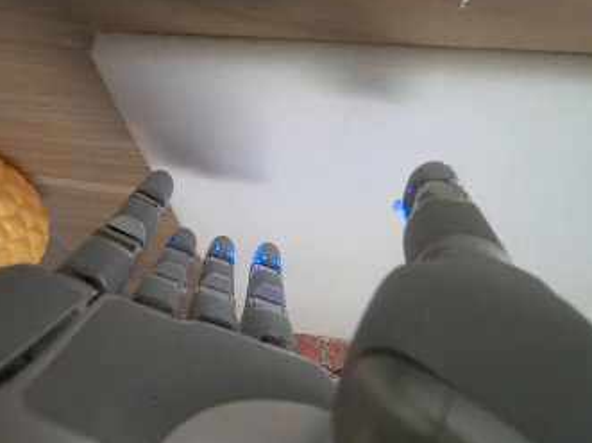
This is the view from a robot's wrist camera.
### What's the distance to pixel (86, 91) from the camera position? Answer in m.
Around 0.19 metres

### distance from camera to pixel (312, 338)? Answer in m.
Around 0.76 metres

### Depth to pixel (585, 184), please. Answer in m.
Around 0.21 metres

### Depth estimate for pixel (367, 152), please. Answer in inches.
Around 8 inches

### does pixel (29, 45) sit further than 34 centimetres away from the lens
Nope

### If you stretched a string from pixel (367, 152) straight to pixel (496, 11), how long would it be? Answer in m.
Around 0.07 metres

